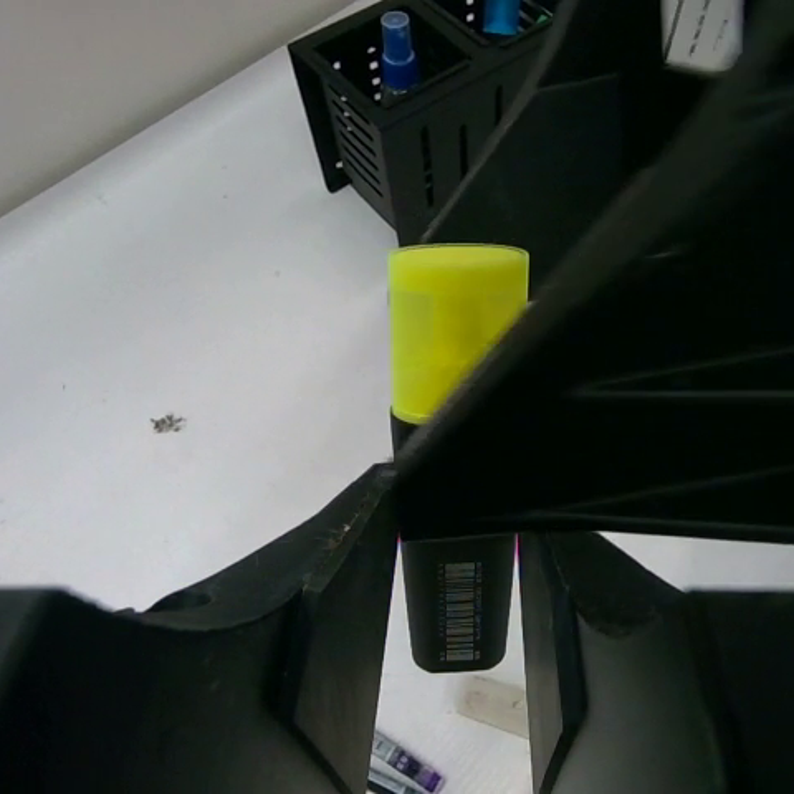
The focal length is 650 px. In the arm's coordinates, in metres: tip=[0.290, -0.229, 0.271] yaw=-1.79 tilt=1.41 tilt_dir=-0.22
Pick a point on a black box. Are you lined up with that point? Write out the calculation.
Black box: at (379, 124)
Spot straight below the gripper: (456, 480)
Error right in the image ≈ -0.055 m
Error up in the image ≈ 0.280 m
Image right, in the arm's axes = (cos(yaw), sin(yaw)) = (cos(-1.79), sin(-1.79)) = (-0.217, -0.976)
Image up, in the arm's axes = (-sin(yaw), cos(yaw)) = (0.976, -0.217)
Move = error right × image right + error up × image up = -0.055 × (-0.217, -0.976) + 0.280 × (0.976, -0.217) = (0.285, -0.007) m
Target = tip + move = (0.290, -0.229) + (0.285, -0.007) = (0.575, -0.236) m
Distance to move = √(0.285² + (-0.007)²) = 0.285 m
Lined up (within 0.02 m)? 0.285 ≥ 0.02, so no
